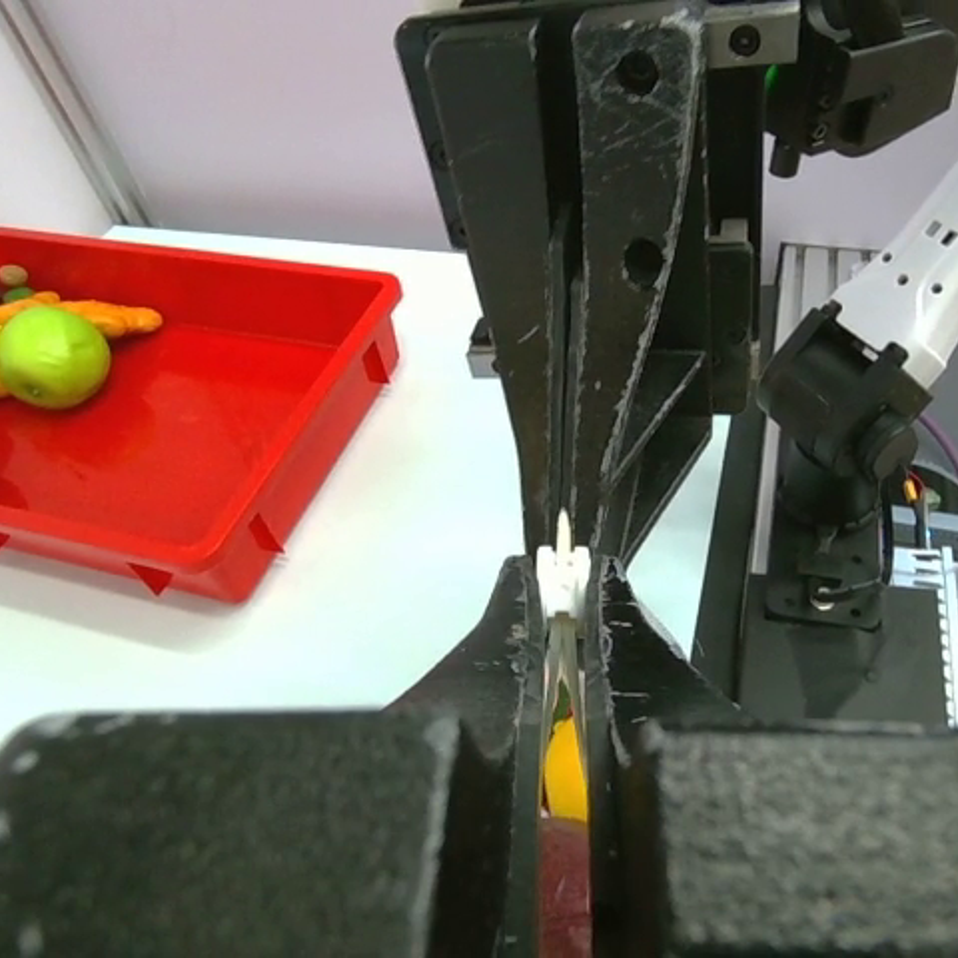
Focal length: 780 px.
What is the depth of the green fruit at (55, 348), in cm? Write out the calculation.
Actual span ≈ 7.9 cm
Edge pixels: (30, 401), (73, 314)
Span in the image = √((73 - 30)² + (401 - 314)²) = 97 px
Distance from the camera = focal length × actual span / span in the image = 780 × 7.9 / 97 = 63.5 cm
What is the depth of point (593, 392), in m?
0.160
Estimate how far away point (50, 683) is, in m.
0.495
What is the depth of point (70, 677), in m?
0.498
